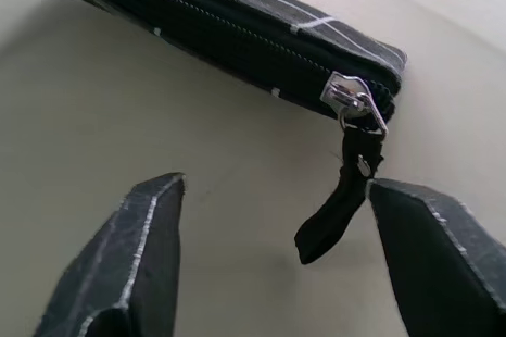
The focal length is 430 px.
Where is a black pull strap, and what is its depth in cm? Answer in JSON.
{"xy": [320, 233], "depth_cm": 11.3}
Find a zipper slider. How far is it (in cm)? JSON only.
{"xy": [348, 95], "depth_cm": 10.8}
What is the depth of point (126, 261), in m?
0.062
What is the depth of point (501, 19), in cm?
20.6
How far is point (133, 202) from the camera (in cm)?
7.6
